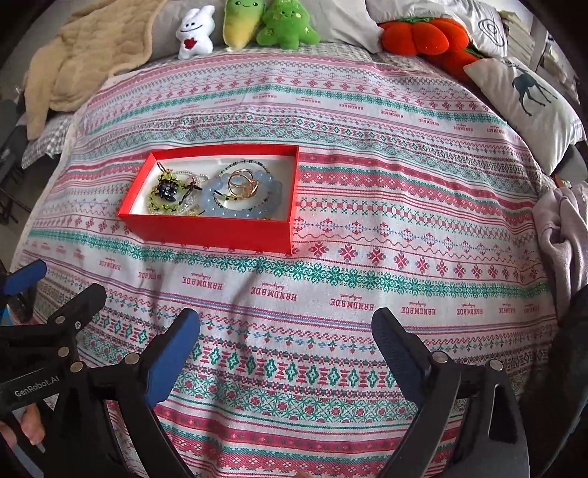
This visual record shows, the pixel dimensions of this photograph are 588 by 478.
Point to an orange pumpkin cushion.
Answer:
[418, 34]

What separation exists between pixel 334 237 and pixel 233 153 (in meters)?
0.14

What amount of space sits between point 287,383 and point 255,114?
347mm

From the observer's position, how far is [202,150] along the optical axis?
0.22 m

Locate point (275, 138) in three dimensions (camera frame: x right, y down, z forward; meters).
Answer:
(-0.016, -0.145, 0.275)

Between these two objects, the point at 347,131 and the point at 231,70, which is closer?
the point at 347,131

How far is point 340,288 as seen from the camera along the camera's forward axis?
0.666ft

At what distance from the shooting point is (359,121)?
306 millimetres

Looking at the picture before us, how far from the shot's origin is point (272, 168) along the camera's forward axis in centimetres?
21.8

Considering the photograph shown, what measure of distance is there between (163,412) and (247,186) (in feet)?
0.77

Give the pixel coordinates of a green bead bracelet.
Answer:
[162,194]

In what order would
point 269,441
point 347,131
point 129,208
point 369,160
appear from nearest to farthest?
1. point 269,441
2. point 129,208
3. point 369,160
4. point 347,131

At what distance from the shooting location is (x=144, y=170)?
0.22 meters

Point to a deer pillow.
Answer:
(524, 96)

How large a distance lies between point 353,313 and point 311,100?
330 mm

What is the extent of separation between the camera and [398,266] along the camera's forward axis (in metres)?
0.21

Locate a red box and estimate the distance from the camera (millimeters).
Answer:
(205, 227), 192 millimeters

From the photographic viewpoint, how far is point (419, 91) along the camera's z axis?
29.8 cm

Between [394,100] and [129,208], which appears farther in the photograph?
[394,100]

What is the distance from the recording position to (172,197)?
8.25 inches

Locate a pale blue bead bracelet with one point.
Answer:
(235, 209)

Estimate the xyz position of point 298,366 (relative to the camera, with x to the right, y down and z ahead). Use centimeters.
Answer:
(0.9, 10.1, 17.4)
